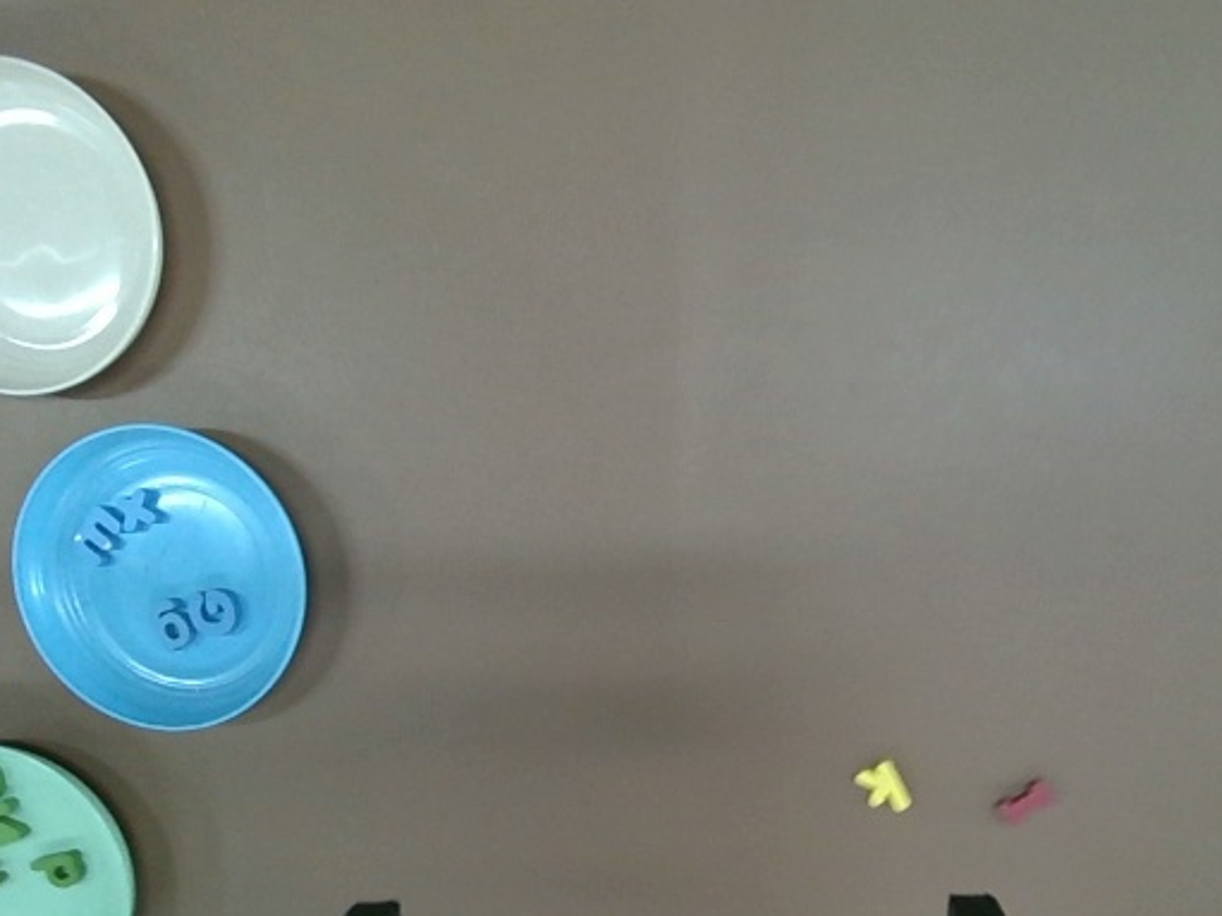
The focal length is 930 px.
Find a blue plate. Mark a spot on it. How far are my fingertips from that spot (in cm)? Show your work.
Where the fingertips would meet: pixel (676, 914), depth: about 16.4 cm
Blue plate: pixel (161, 572), depth: about 60.6 cm
Forward = object depth - fingertip depth = 60.6 - 16.4 = 44.2 cm
Right of the fingertips: about -36.9 cm
Down from the fingertips: about -6.3 cm
Total distance = sqrt(forward^2 + right^2 + down^2) = sqrt(44.2^2 + (-36.9)^2 + (-6.3)^2) = 57.9 cm
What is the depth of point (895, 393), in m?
0.551
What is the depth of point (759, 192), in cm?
54.3
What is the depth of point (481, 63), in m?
0.547
